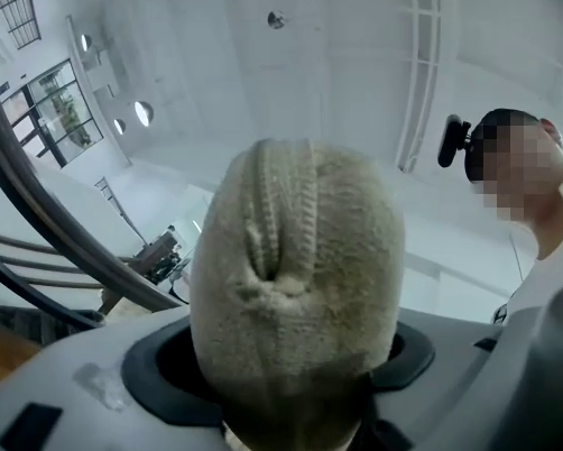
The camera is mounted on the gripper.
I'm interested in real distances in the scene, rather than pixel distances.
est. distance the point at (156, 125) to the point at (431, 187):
5.84m
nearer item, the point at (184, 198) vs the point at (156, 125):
The point at (184, 198)
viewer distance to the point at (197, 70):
2.26m
